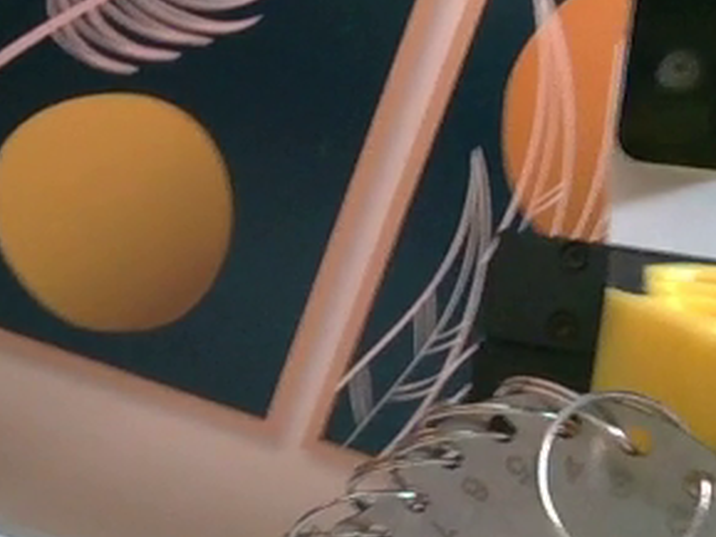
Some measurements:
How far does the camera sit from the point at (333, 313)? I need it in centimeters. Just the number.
71.3
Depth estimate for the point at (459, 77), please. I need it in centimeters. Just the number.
65.9
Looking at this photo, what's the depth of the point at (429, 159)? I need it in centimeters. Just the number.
67.7
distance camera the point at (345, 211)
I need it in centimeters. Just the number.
69.0
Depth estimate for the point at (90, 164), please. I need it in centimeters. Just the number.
68.4
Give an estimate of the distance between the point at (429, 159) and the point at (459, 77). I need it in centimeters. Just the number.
5.9
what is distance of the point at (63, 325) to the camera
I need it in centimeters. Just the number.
72.1
